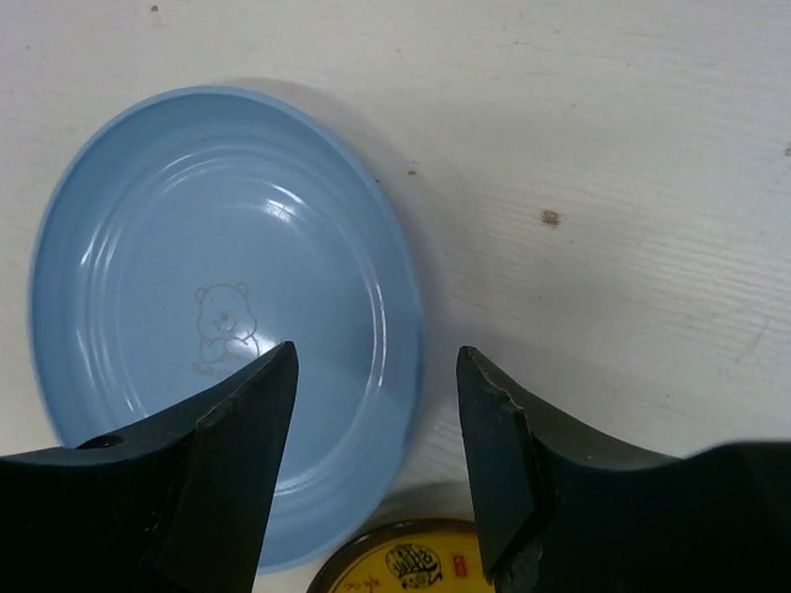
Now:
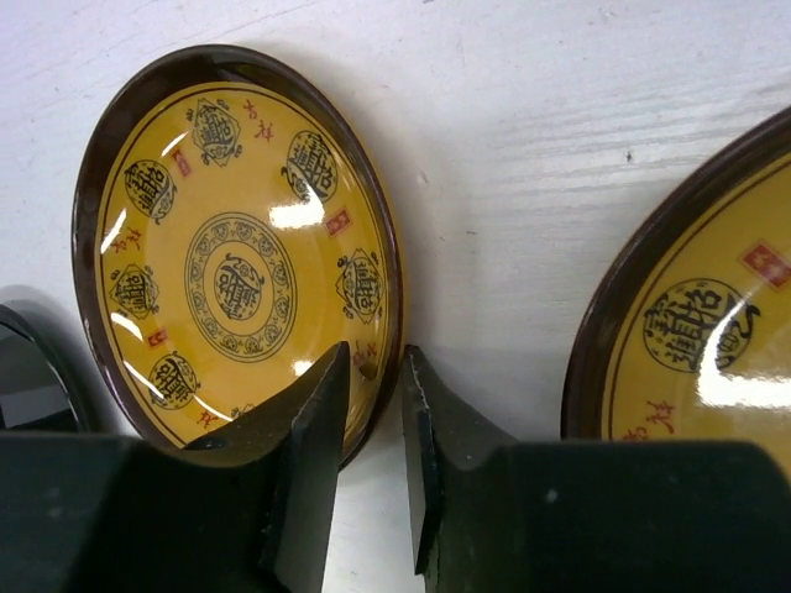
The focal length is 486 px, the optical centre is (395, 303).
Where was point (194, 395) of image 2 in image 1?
out of view
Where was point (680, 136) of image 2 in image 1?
out of view
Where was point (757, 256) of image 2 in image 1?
out of view
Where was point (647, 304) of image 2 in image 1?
out of view
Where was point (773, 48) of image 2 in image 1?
out of view
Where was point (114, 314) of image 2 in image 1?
out of view
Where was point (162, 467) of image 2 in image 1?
on the gripper
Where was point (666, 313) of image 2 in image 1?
out of view
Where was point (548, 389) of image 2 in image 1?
out of view
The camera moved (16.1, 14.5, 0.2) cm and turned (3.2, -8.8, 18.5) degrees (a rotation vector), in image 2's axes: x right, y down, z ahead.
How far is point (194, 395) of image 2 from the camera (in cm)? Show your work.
Match in image 1: out of view, so can't triangulate
Estimated depth ≈ 18.5 cm
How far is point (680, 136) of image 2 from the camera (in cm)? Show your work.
Match in image 1: out of view, so can't triangulate
Estimated depth ≈ 10.7 cm
